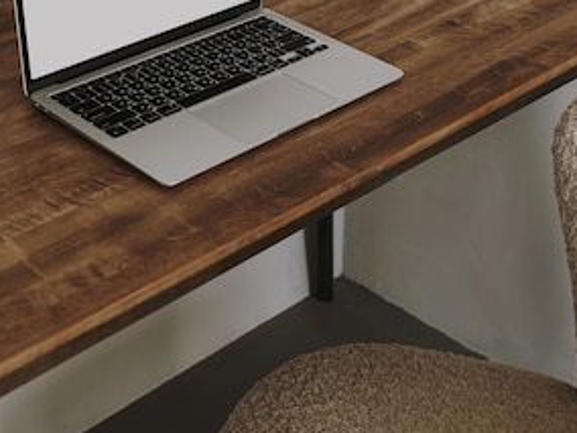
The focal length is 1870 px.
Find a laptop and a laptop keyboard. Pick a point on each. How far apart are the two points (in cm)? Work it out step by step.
Laptop: at (163, 13), depth ≈ 200.0 cm
Laptop keyboard: at (187, 76), depth ≈ 195.0 cm
Difference across the image ≈ 7.0 cm
Depth difference = 200.0 − 195.0 = 5.0 cm
Total distance = √(difference across the image² + depth difference²) = √(7.0² + 5.0²) = 8.6 cm
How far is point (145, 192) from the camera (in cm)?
176.2
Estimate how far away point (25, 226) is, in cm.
171.1
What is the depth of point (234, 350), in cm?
268.2
